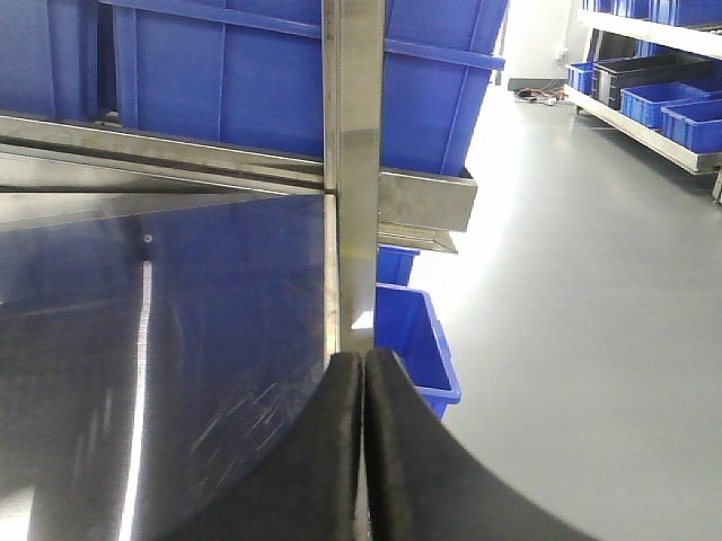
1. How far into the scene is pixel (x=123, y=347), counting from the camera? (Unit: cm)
Somewhere near 37.4 centimetres.
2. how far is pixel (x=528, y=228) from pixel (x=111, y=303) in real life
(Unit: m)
Roughly 2.288 metres.
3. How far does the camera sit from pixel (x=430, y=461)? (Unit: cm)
Depth: 7.6 centimetres.
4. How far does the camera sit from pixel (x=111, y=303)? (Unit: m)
It's about 0.422 metres away.
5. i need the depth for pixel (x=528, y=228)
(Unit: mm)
Depth: 2506 millimetres.
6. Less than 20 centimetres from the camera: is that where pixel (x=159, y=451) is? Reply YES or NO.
NO
